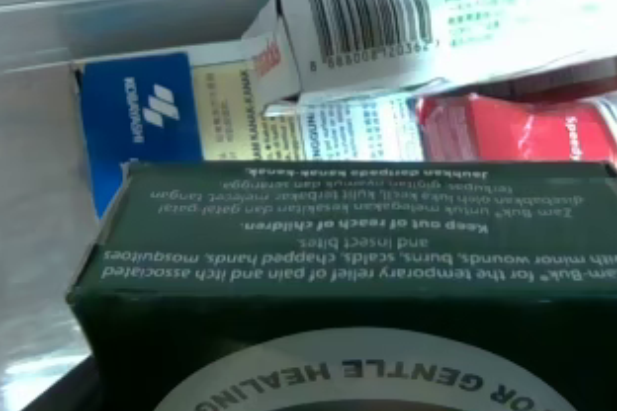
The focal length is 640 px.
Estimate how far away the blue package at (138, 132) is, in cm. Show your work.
Real size ≈ 2.7 cm
Edge pixels: (86, 140), (196, 124)
Apparent size = √((196 − 86)² + (140 − 124)²) = 111 px
Distance from the camera = focal length × real size ÷ apparent size = 640 × 2.7 ÷ 111 = 15.6 cm
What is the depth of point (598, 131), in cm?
16.7
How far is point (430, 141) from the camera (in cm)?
17.8
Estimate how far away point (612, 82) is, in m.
0.180
